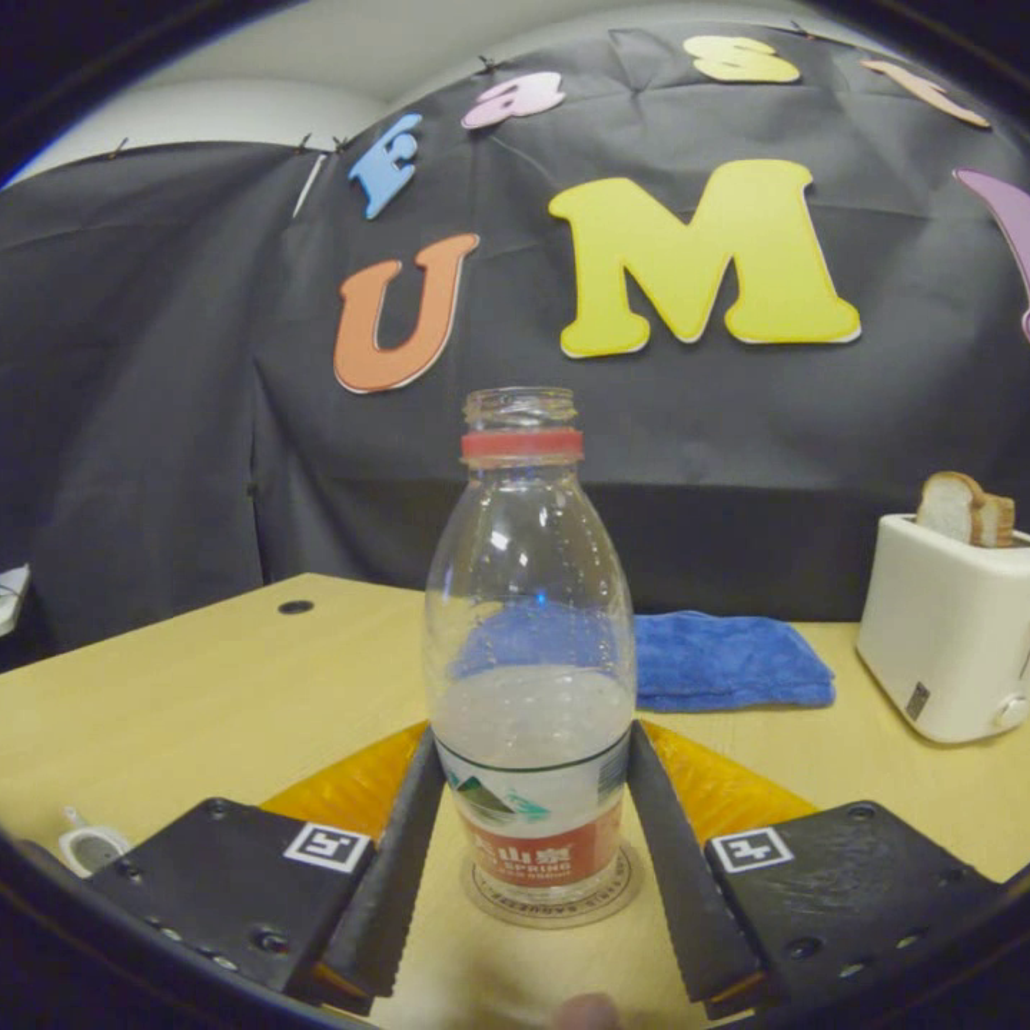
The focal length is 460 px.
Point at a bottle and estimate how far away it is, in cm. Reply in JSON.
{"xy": [530, 612], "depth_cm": 9.8}
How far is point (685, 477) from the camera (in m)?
0.49
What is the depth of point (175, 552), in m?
0.77
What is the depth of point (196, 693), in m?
0.33
